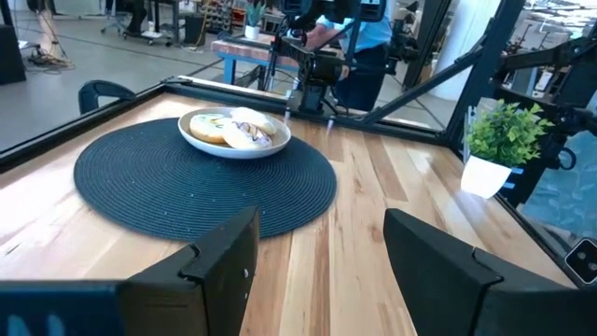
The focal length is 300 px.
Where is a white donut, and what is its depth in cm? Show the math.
Position in the image: (243, 115)
Edge pixels: (233, 111), (275, 128)
Size in the image = sqrt((275 - 233)^2 + (128 - 111)^2) = 45 px
Actual size ≈ 8.5 cm
Depth = focal length * actual size / size in the image = 300 * 8.5 / 45 = 56.7 cm
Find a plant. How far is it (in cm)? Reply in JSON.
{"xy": [506, 129], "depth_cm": 50.5}
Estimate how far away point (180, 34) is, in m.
5.457
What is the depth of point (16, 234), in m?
0.292
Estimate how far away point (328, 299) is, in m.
0.293
